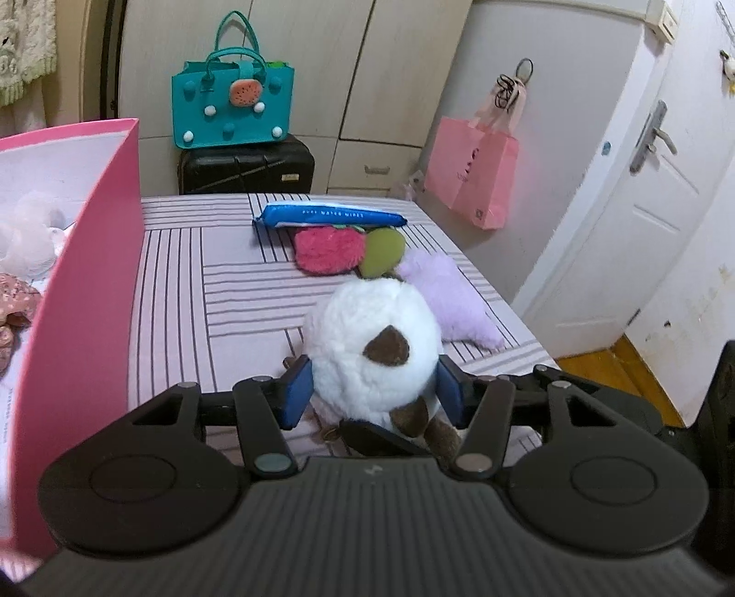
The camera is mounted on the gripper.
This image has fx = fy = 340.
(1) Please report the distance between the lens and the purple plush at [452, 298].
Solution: 25.7 cm
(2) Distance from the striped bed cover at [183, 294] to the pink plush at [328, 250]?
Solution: 12.1 cm
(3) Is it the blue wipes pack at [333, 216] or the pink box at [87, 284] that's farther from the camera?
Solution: the blue wipes pack
